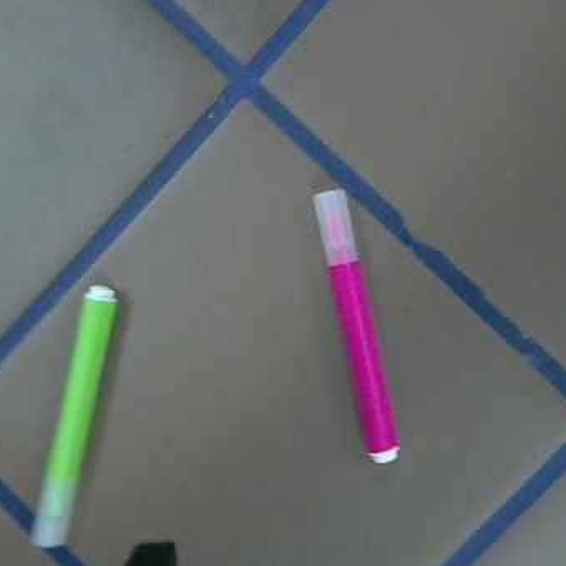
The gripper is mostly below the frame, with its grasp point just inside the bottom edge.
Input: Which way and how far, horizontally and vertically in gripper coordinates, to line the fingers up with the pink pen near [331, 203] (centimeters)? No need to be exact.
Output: left by 2; up by 7
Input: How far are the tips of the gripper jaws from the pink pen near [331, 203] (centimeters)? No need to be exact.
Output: 23
